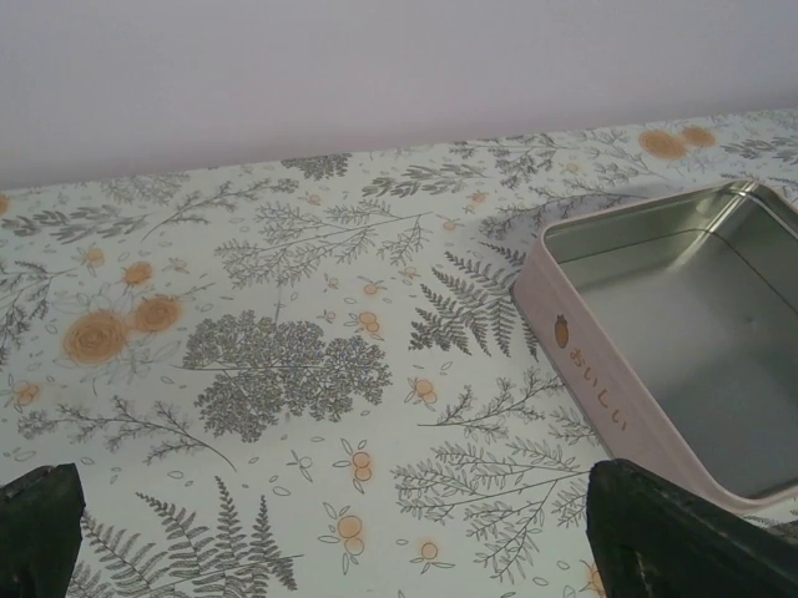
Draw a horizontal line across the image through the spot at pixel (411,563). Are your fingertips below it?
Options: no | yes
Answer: no
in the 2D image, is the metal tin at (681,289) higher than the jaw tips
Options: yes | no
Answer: yes
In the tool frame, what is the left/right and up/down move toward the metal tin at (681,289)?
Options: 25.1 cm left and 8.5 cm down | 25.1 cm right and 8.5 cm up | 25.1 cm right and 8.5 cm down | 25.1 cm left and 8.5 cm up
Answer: 25.1 cm right and 8.5 cm down
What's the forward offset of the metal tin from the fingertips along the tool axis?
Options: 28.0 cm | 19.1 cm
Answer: 28.0 cm
